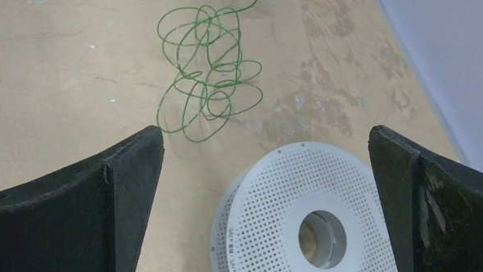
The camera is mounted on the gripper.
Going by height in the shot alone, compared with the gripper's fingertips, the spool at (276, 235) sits lower.
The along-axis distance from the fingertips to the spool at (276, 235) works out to 0.02 meters.
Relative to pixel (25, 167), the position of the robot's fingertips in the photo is higher.
